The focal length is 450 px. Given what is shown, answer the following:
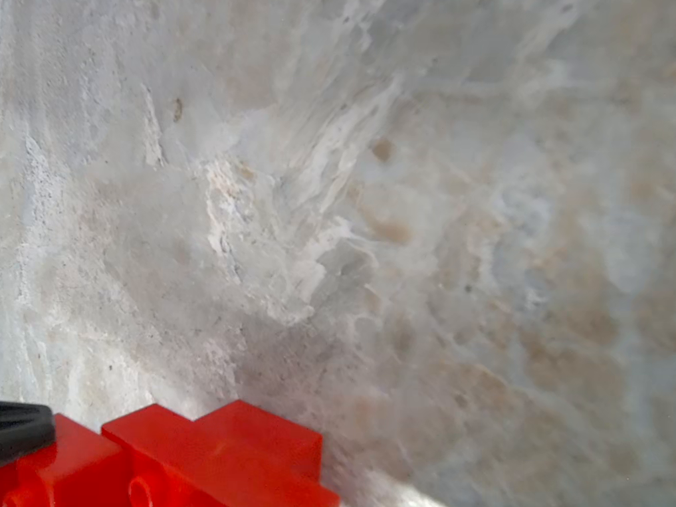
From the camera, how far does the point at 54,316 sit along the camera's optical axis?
0.18 meters

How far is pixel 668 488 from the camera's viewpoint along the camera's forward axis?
89 millimetres

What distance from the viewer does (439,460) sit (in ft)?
0.35

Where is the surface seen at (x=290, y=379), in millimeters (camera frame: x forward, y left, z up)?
(124, 14, -34)

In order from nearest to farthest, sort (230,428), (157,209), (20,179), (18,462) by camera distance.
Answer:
(18,462) < (230,428) < (157,209) < (20,179)

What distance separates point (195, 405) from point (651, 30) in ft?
0.46

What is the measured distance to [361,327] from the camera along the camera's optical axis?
11.4 centimetres

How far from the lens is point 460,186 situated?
10.3 cm

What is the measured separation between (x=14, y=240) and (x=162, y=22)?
5.10 inches

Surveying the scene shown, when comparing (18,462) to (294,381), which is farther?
(294,381)

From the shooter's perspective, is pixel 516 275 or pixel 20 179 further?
pixel 20 179

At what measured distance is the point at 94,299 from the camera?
0.17 meters

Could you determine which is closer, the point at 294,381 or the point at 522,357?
the point at 522,357

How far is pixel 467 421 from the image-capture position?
104mm

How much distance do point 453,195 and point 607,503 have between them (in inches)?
2.53

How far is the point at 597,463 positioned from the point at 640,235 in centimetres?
4.1

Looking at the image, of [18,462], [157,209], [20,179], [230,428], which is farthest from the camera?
[20,179]

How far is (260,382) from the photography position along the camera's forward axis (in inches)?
5.10

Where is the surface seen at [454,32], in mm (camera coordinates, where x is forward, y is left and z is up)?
(102, -23, 41)

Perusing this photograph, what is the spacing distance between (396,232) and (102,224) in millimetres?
115

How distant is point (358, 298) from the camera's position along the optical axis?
0.11m

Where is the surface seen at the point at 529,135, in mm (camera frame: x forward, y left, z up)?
(97, -36, 20)

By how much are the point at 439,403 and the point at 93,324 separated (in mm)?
138
